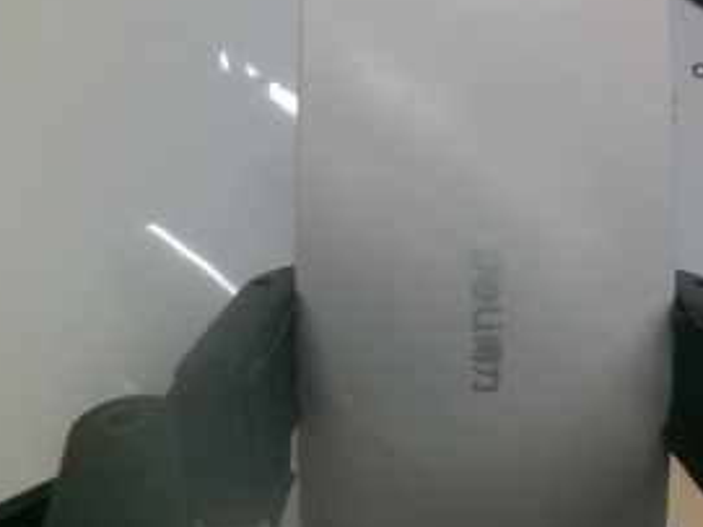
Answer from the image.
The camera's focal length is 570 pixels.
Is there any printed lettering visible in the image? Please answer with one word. Yes
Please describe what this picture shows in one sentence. A pale grey rectangular object printed with the "deli" logo is positioned between the dark jaws of a gripper, in front of a glossy whitish surface with bright reflections.
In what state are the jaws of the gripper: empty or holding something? Holding something
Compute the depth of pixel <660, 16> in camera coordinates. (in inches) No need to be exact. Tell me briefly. Close to 3 in.
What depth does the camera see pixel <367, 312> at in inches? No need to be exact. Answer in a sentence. I'd estimate 3 in.
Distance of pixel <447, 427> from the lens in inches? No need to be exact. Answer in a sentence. It's 3 in away.
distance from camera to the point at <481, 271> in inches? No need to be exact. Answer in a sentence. It's 3 in away.
